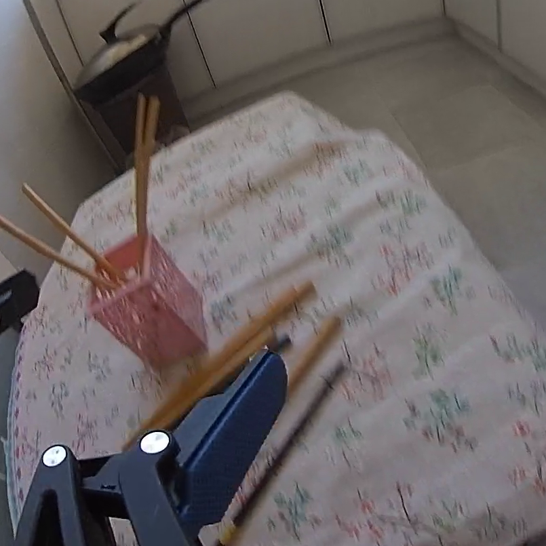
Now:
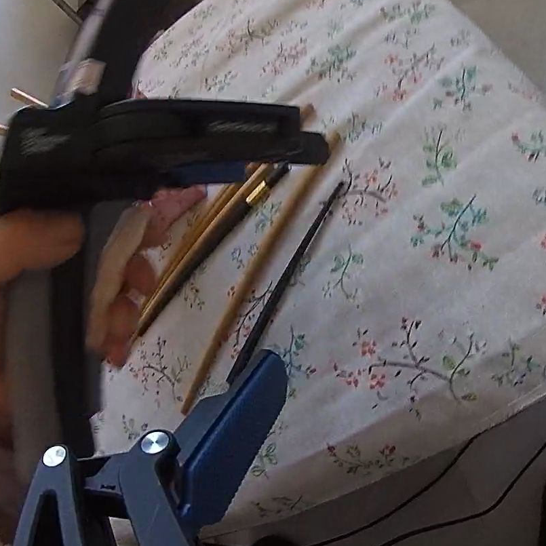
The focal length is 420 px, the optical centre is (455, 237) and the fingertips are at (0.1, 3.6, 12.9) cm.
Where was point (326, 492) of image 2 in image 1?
out of view
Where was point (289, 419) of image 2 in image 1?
out of view
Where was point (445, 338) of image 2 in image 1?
[434, 502]
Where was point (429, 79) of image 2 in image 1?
[419, 276]
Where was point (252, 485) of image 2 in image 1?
out of view
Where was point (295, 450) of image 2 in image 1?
out of view
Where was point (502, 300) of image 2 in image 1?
[481, 474]
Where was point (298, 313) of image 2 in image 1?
[303, 471]
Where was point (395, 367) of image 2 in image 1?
[391, 523]
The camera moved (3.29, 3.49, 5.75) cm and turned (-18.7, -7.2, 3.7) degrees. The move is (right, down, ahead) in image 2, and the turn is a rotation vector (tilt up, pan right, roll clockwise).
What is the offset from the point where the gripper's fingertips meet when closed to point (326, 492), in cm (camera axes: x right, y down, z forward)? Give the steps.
Same point in image 1: out of view, so can't triangulate
Depth ~ 21.2 cm
Right of the camera ~ -7.9 cm
Down from the camera ~ 15.5 cm
From the fingertips = (right, down, depth) - fingertips = (-7.9, 15.5, 21.2) - (0.1, 3.6, 12.9) = (-8.0, 11.9, 8.3) cm
Between the fingers? no
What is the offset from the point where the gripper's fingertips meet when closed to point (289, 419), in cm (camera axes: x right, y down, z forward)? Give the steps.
Same point in image 1: out of view, so can't triangulate
Depth ~ 22.2 cm
Right of the camera ~ -10.0 cm
Down from the camera ~ 11.0 cm
From the fingertips = (right, down, depth) - fingertips = (-10.0, 11.0, 22.2) - (0.1, 3.6, 12.9) = (-10.1, 7.4, 9.3) cm
Between the fingers? no
